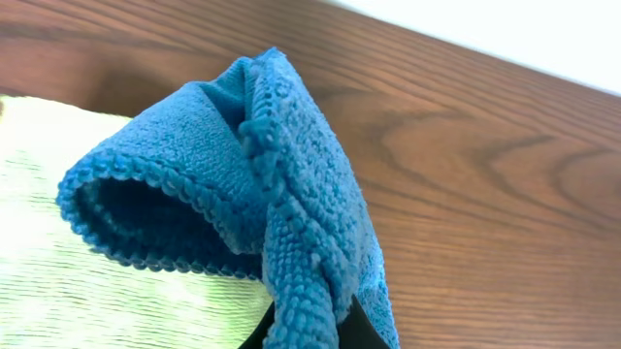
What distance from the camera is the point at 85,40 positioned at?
7.66 inches

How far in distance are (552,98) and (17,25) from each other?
44.5cm

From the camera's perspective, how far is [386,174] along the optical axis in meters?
0.253

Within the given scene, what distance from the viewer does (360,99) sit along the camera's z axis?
0.827 ft

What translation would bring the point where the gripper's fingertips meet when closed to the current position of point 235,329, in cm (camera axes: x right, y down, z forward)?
(-3.9, 4.5, 6.4)

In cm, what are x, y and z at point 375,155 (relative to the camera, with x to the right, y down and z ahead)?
(4.9, -1.6, 25.1)

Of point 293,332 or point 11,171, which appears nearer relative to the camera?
point 293,332

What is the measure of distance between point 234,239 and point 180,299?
95 mm

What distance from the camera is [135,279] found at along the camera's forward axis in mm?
153

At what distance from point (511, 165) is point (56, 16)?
37.1 centimetres

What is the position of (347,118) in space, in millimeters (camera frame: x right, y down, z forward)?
(27, -44, 247)

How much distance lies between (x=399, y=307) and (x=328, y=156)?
0.197 metres

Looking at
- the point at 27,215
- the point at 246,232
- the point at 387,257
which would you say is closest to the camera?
the point at 246,232

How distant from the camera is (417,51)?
0.901 ft

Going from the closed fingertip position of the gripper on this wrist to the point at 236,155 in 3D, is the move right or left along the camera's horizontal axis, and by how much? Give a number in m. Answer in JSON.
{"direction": "left", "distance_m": 0.021}

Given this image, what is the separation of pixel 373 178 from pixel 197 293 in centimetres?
15.1

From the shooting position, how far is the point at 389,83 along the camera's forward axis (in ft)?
0.860

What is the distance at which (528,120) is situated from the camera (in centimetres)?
30.9

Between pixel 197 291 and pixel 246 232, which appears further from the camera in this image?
pixel 197 291

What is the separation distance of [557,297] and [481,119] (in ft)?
0.610

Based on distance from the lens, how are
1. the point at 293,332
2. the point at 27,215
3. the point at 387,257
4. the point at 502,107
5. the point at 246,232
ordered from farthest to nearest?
1. the point at 502,107
2. the point at 387,257
3. the point at 27,215
4. the point at 246,232
5. the point at 293,332

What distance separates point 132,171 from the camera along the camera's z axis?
74 mm

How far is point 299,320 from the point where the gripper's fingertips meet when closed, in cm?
3.5

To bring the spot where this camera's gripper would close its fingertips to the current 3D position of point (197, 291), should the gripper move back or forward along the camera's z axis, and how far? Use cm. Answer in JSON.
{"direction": "forward", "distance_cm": 6.0}

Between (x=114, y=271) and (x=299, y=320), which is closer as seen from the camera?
(x=299, y=320)

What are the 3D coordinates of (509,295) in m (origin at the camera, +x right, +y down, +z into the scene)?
(0.177, 0.108, 0.281)

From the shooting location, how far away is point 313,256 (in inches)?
2.75
